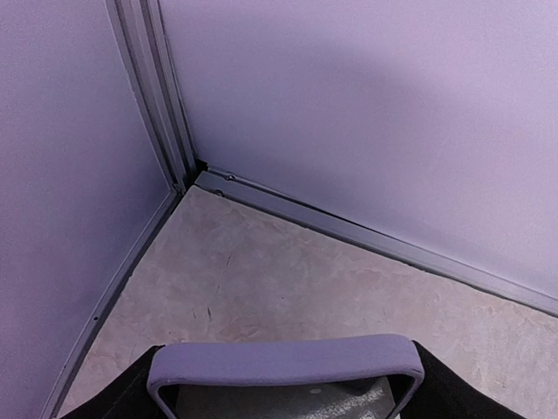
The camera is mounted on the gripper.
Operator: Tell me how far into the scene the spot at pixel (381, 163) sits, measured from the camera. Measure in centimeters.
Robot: It's about 25.3 cm away.
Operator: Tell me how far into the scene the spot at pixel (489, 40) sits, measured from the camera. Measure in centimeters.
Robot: It's about 13.4 cm away.
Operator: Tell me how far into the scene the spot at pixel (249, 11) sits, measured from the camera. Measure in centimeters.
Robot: It's about 18.7 cm away.
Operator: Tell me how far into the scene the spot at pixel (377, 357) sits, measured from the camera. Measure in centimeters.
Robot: It's about 6.6 cm away.
